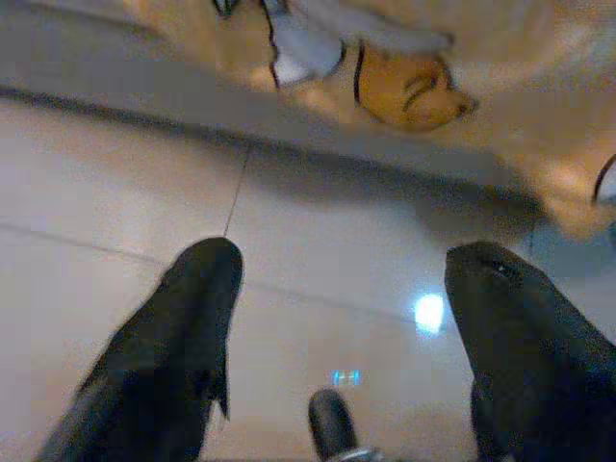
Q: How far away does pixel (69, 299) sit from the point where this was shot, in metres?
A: Close to 0.694 m.
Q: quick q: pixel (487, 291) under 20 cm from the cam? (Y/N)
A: Y.
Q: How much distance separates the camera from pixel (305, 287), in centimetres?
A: It's roughly 70.1 cm from the lens.
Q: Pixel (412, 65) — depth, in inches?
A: Roughly 16.1 in from the viewpoint.
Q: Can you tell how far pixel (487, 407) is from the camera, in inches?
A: Looks like 2.9 in.
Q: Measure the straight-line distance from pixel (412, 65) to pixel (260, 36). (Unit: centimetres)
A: roughly 16.3 cm
